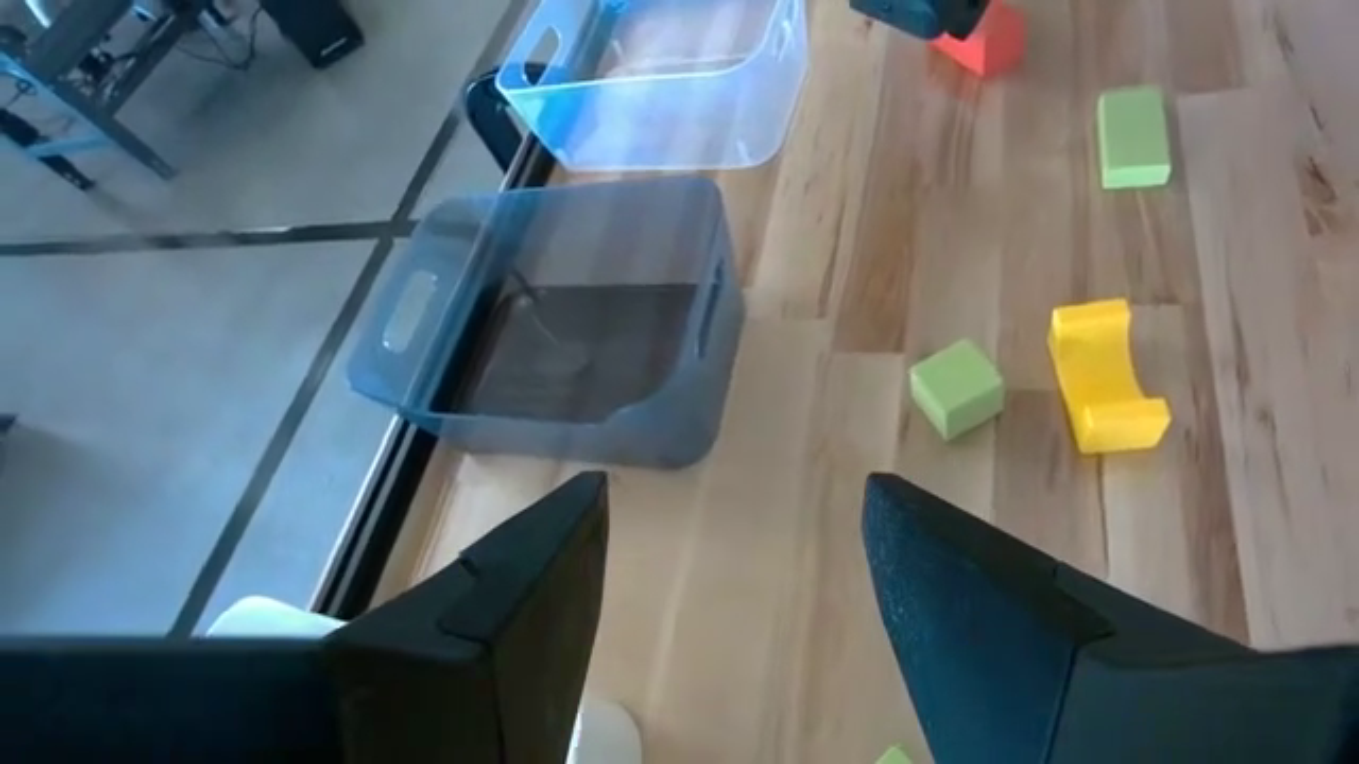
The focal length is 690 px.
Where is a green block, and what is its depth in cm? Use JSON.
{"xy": [956, 378], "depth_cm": 31.0}
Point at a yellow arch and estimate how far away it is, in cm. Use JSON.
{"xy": [1120, 421], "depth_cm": 28.0}
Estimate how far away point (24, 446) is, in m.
2.390
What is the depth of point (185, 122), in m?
3.454
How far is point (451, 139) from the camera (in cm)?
254.9
